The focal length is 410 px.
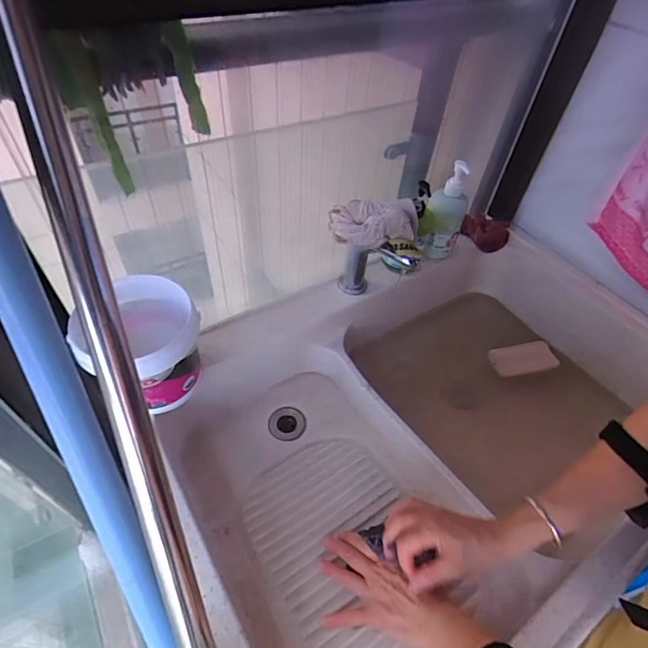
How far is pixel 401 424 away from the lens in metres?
0.654

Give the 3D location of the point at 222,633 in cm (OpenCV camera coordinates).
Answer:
(-10.3, 31.4, 42.1)

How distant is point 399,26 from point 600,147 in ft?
1.477

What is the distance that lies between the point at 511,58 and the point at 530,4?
9.3 centimetres

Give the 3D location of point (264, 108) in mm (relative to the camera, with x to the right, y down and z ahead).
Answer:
(-93, -337, 648)

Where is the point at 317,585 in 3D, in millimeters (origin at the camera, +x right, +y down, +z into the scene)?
(-8, 323, 511)

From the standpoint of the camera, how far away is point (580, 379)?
2.727 ft

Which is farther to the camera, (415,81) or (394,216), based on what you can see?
(415,81)

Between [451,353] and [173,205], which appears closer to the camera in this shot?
[173,205]

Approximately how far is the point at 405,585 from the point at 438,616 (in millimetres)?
48

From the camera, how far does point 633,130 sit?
0.748m

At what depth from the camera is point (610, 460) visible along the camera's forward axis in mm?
415

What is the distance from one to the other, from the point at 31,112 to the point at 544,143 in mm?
915

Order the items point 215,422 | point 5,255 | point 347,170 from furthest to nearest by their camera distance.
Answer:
point 347,170, point 215,422, point 5,255

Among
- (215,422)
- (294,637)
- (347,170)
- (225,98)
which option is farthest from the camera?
(347,170)

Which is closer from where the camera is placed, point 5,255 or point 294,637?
point 5,255

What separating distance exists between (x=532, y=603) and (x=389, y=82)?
0.805 metres

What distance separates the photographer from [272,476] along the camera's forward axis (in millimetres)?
646

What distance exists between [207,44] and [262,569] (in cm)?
69.9

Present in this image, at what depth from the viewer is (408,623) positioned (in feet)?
1.464

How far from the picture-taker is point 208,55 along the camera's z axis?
58.4 cm

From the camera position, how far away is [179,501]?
0.502 metres

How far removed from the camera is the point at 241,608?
506mm
